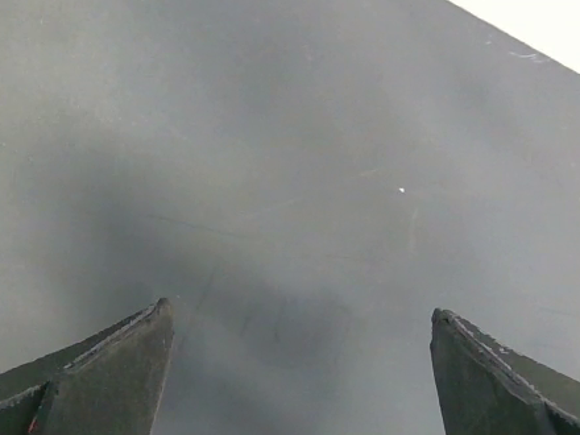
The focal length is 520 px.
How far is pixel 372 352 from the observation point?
222 millimetres

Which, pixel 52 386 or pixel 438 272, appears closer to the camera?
pixel 52 386

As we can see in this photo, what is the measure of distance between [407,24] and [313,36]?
45mm

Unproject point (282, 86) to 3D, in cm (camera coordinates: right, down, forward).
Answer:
(-0.2, -5.0, 20.2)

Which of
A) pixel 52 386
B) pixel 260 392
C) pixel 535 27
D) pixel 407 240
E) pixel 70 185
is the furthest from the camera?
pixel 535 27

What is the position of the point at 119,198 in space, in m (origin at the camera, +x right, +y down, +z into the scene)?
(-0.059, -0.006, 0.184)

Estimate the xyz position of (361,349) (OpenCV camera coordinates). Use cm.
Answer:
(3.1, 5.8, 22.0)

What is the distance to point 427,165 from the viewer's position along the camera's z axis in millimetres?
227

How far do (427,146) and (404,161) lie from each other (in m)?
0.01

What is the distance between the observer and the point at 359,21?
21.2 cm

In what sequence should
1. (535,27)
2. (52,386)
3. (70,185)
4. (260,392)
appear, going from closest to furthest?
(52,386), (70,185), (260,392), (535,27)

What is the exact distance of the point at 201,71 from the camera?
0.629 feet

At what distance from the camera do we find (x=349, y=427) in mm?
220

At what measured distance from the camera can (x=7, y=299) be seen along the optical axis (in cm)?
17.3

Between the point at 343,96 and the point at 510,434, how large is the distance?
0.15 meters

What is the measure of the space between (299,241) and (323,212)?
15 mm

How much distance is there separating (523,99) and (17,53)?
0.21 m

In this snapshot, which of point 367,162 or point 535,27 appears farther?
point 535,27

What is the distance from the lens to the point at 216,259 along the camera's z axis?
196mm

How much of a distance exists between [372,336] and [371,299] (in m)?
0.02

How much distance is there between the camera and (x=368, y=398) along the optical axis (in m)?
0.22

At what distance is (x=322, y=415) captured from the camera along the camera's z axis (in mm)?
215

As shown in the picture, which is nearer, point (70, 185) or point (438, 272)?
point (70, 185)
